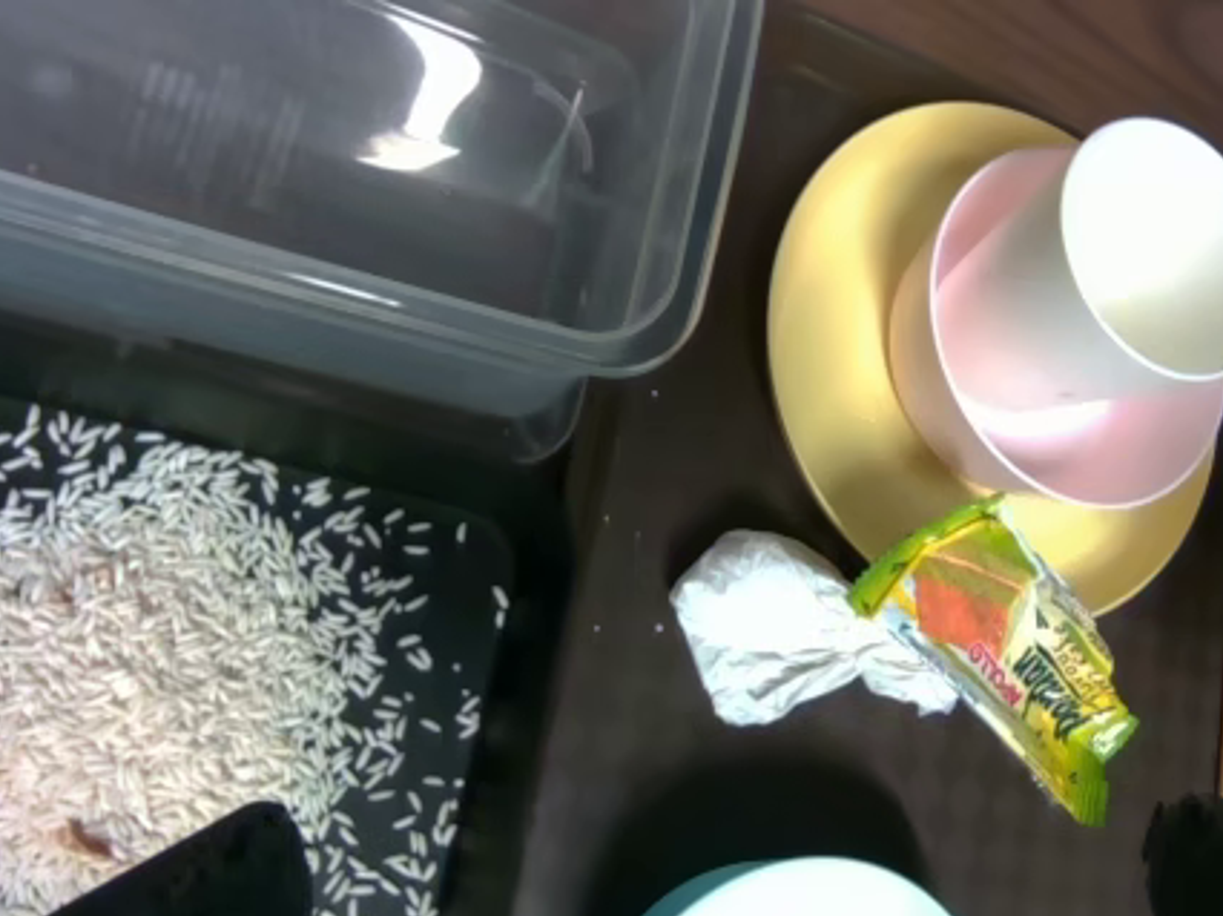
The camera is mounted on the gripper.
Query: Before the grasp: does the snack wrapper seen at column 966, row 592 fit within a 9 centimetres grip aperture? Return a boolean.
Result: true
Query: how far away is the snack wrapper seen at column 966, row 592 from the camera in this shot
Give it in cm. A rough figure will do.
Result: 28
